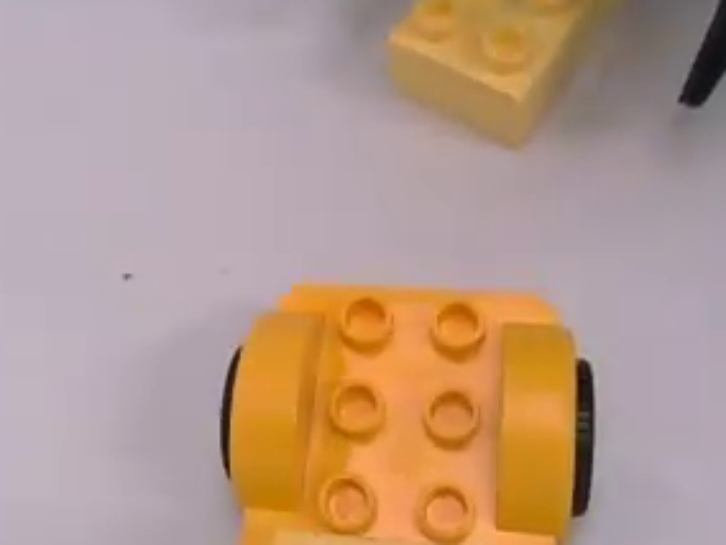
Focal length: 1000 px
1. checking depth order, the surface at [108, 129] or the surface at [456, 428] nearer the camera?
The surface at [456, 428]
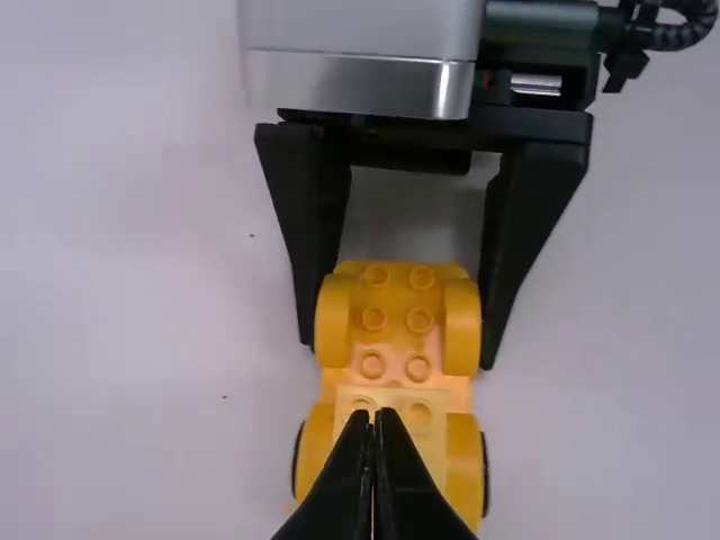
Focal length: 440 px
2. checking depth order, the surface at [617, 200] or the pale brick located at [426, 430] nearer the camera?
The pale brick located at [426, 430]
